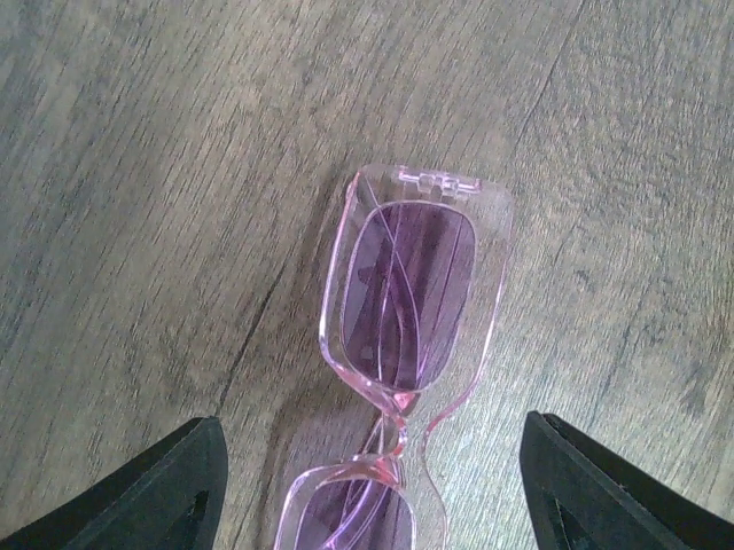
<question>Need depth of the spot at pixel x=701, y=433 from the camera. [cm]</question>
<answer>approximately 15.7 cm</answer>
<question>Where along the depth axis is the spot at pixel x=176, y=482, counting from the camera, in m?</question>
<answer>approximately 0.072 m</answer>
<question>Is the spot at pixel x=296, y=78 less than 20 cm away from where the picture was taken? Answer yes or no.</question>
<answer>yes</answer>
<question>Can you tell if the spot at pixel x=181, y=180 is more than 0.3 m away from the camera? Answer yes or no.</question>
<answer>no</answer>
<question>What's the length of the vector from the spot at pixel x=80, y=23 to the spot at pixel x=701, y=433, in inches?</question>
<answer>approximately 9.5 in</answer>
